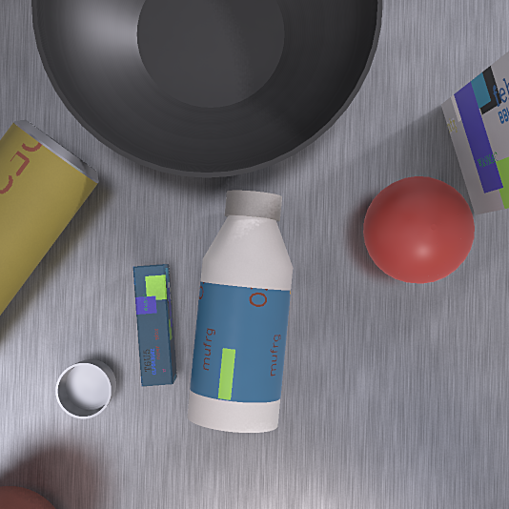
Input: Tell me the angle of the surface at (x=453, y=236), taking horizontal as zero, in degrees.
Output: approx. 24°
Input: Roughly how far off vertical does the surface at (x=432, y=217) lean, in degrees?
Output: approx. 81°
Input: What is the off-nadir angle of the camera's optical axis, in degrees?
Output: approx. 2°
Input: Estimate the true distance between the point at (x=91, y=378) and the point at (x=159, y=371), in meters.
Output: approx. 0.046 meters
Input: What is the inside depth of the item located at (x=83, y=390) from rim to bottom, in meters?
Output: approx. 0.015 meters
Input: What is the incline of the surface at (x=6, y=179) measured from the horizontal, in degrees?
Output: approx. 9°
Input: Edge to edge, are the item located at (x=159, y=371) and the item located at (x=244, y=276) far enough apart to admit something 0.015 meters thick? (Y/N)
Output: N
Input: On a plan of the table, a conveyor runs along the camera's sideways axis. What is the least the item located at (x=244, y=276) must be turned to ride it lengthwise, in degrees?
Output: approx. 84°
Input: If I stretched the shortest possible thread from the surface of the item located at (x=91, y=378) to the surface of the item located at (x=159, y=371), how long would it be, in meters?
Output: approx. 0.017 meters
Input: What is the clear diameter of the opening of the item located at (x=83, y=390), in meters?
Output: approx. 0.028 meters
